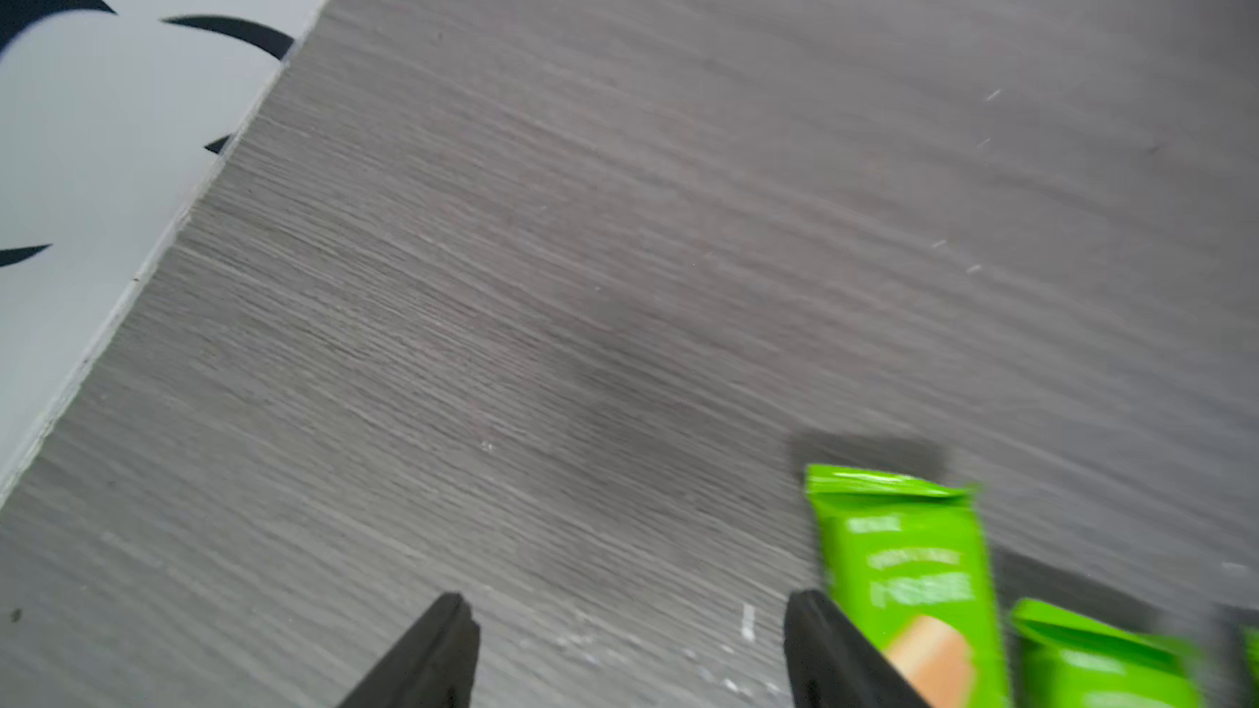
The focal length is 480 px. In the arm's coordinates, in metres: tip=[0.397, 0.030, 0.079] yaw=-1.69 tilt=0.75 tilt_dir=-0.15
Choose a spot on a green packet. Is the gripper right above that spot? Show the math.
Green packet: pixel (908, 570)
Going straight down, the gripper lands at: (609, 578)
Offset right in the image ~ 0.091 m
Offset up in the image ~ 0.004 m
Image right, in the arm's axes = (cos(yaw), sin(yaw)) = (cos(-1.69), sin(-1.69)) = (-0.119, -0.993)
Image up, in the arm's axes = (-sin(yaw), cos(yaw)) = (0.993, -0.119)
Move = offset right * image right + offset up * image up = 0.091 * (-0.119, -0.993) + 0.004 * (0.993, -0.119) = (-0.007, -0.091) m
Target = tip + move = (0.397, 0.030) + (-0.007, -0.091) = (0.390, -0.061) m
Length of the move = sqrt((-0.007)**2 + (-0.091)**2) = 0.091 m
Lined up (within 0.02 m)? 0.091 >= 0.02, so no
